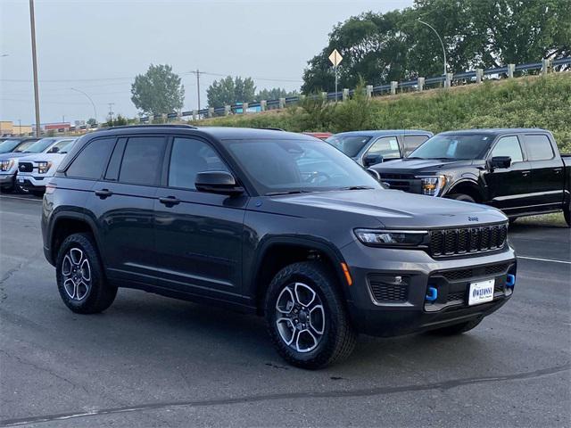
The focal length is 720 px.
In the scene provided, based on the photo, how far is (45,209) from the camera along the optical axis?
760 centimetres

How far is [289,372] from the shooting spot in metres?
5.23

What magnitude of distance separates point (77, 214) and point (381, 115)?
2822 cm

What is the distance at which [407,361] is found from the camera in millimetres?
5469

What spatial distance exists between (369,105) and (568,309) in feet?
86.5

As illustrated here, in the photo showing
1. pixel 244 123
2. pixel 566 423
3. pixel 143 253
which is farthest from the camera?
pixel 244 123

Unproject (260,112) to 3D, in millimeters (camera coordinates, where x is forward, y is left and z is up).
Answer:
(46844, 1587, 6549)

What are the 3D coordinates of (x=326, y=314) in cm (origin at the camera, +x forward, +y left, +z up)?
(509, -29, -71)

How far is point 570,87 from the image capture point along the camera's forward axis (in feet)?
101

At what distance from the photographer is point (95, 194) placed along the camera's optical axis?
22.8ft

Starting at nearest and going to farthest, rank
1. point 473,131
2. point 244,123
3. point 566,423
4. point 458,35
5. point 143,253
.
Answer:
point 566,423
point 143,253
point 473,131
point 244,123
point 458,35

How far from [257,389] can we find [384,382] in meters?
0.87

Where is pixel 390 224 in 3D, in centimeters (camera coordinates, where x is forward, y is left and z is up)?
(491, -71, -7)

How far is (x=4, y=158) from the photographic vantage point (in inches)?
907

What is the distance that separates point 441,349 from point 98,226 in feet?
10.9

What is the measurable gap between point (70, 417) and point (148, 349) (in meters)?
1.46

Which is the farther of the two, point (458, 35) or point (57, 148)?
point (458, 35)

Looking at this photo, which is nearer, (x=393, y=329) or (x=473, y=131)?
(x=393, y=329)

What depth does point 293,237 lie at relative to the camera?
17.2ft

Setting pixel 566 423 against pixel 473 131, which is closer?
pixel 566 423

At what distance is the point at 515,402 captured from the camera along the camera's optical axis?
4602 mm

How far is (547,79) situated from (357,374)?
29.7m

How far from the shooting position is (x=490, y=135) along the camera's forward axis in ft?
42.4
